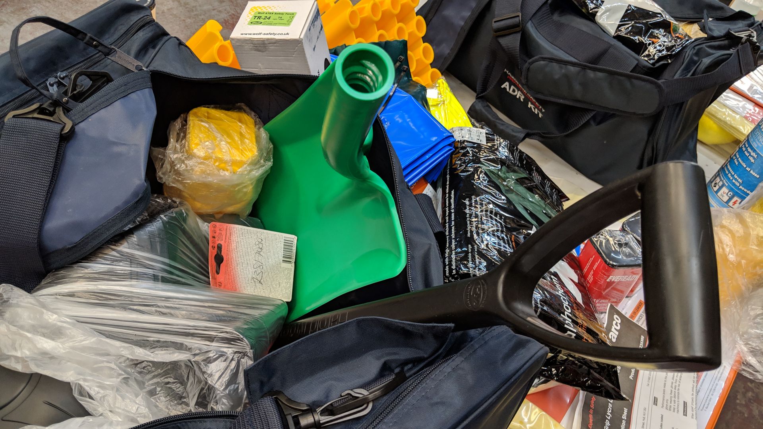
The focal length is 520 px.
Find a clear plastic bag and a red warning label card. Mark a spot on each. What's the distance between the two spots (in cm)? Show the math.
Clear plastic bag: pixel (215, 159), depth ≈ 56.2 cm
Red warning label card: pixel (252, 260), depth ≈ 59.7 cm
Offset across the image ≈ 11.7 cm
Depth offset = 59.7 − 56.2 = 3.5 cm
Distance = √(offset across the image² + depth offset²) = √(11.7² + 3.5²) = 12.2 cm
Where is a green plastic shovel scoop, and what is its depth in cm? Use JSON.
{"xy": [334, 183], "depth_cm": 61.6}
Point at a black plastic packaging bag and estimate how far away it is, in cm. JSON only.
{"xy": [500, 226], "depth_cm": 69.7}
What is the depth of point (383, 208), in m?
0.571
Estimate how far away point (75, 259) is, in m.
0.482
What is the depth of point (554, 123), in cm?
96.4
